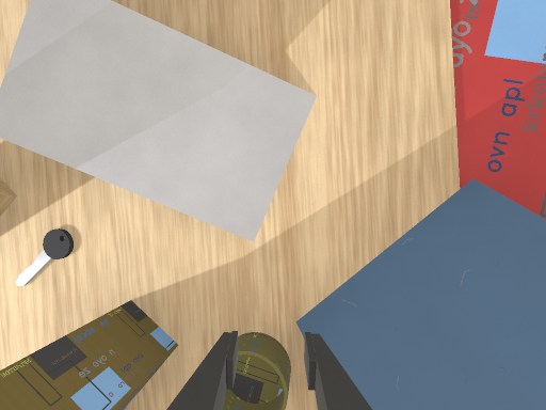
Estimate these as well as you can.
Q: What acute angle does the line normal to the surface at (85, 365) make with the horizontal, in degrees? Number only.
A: 0
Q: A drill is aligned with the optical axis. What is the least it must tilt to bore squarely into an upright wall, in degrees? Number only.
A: 81
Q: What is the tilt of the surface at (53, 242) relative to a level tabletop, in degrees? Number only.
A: 0
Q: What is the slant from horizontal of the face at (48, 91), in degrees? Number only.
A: 13
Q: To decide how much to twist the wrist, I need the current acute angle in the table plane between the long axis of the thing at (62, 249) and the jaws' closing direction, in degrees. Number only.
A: 52
